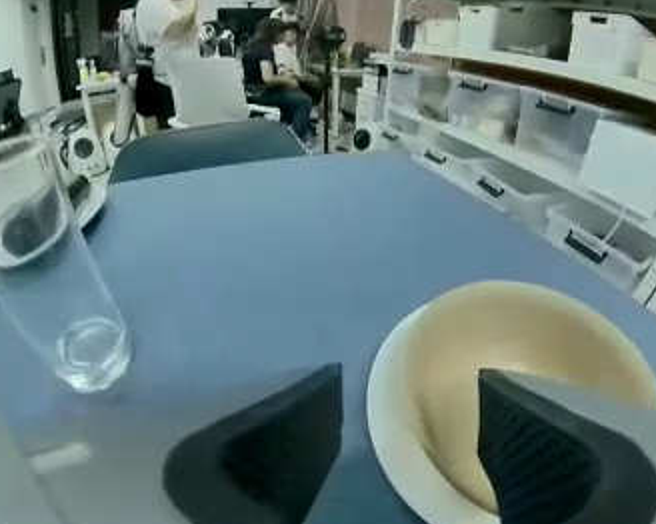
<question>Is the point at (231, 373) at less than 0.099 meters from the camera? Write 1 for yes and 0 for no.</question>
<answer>0</answer>
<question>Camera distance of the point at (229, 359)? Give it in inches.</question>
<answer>The depth is 7.1 inches.</answer>
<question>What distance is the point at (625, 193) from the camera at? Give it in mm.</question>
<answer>The depth is 643 millimeters.</answer>
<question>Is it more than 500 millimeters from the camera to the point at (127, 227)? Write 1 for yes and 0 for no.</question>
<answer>0</answer>
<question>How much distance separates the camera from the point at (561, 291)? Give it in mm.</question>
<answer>204 millimeters, roughly.</answer>
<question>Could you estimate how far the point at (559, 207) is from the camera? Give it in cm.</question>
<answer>About 94.5 centimeters from the camera.</answer>
